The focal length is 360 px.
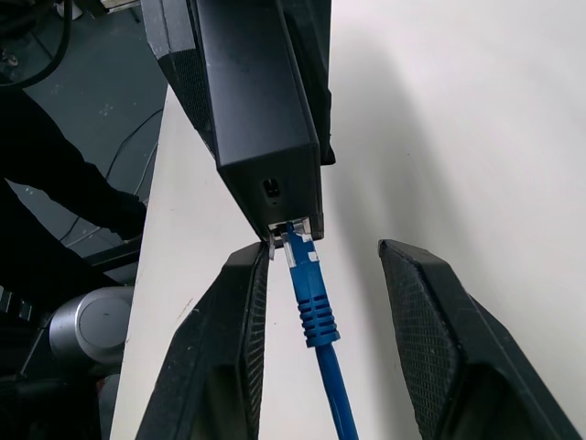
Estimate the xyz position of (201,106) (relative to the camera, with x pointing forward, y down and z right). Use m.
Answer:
(0.085, -0.026, -0.020)

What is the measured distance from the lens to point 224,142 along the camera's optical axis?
0.071m

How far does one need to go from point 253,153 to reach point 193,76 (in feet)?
0.091

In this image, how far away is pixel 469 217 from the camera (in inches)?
7.45

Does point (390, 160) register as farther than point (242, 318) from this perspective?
Yes

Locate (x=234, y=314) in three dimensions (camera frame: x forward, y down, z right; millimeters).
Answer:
(66, 17, -10)

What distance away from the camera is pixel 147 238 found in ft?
0.821

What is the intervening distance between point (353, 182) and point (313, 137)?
14.9 cm

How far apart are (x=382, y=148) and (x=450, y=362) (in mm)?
179

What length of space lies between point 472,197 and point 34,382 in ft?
1.234

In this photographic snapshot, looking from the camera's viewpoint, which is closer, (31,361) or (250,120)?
(250,120)

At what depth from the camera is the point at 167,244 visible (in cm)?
24.1

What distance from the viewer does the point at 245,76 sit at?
0.073 meters

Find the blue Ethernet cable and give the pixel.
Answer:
(310,294)

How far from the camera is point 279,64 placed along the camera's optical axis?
0.074 metres

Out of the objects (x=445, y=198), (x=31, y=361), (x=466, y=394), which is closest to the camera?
(x=466, y=394)

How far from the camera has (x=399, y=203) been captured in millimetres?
203

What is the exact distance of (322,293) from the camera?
9.5 centimetres
